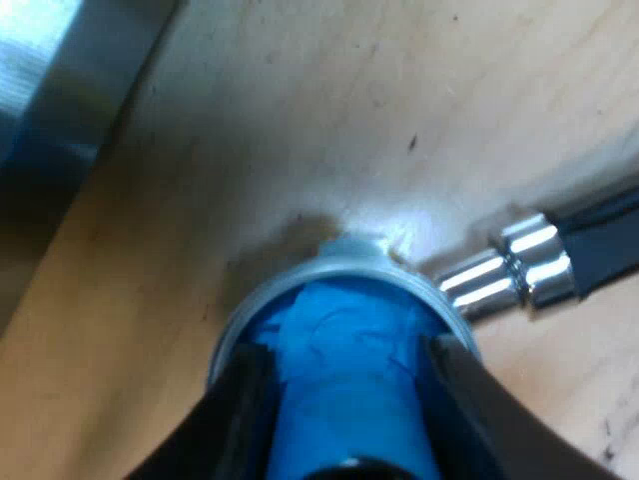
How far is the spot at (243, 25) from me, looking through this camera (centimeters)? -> 15.6
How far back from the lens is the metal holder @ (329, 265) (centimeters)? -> 13.0
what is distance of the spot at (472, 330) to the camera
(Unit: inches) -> 6.6
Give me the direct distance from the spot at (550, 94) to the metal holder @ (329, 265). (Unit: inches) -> 3.2
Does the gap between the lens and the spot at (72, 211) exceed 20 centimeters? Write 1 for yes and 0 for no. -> 0
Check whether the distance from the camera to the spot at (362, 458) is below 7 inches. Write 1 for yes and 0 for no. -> 1
